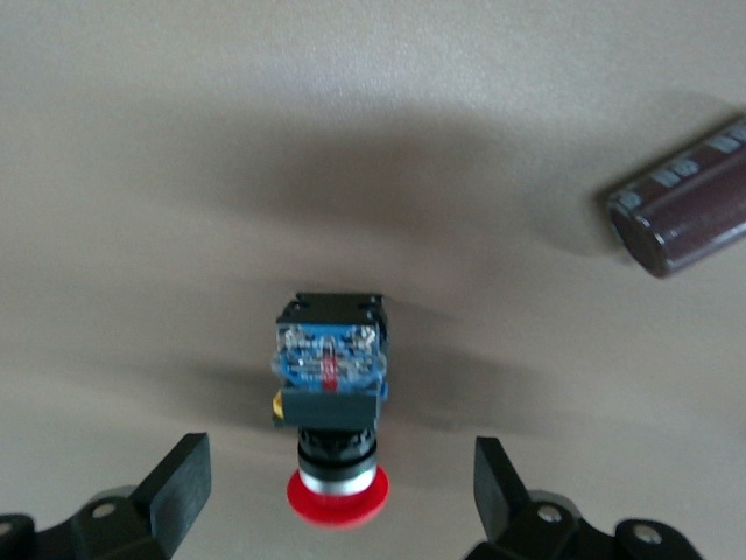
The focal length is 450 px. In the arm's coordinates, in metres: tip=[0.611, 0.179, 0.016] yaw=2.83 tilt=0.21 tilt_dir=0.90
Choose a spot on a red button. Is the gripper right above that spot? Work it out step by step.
Red button: at (331, 407)
Going straight down, the gripper lands at: (346, 446)
Gap right in the picture ~ -0.003 m
Gap up in the picture ~ 0.021 m
Picture right, in the arm's axes = (cos(yaw), sin(yaw)) = (cos(2.83), sin(2.83)) = (-0.952, 0.307)
Picture up, in the arm's axes = (-sin(yaw), cos(yaw)) = (-0.307, -0.952)
Move = gap right * picture right + gap up * picture up = -0.003 * (-0.952, 0.307) + 0.021 * (-0.307, -0.952) = (-0.004, -0.021) m
New position = tip + move = (0.611, 0.179) + (-0.004, -0.021) = (0.607, 0.158) m
Distance to move = sqrt((-0.004)**2 + (-0.021)**2) = 0.021 m
Lined up (within 0.02 m)? 0.021 >= 0.02, so no
